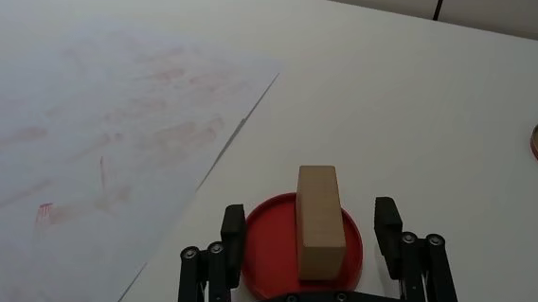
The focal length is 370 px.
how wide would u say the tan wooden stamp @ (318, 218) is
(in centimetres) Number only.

2.2

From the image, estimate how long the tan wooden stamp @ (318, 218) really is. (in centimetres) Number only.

5.5

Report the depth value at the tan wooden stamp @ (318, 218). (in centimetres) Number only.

17.5

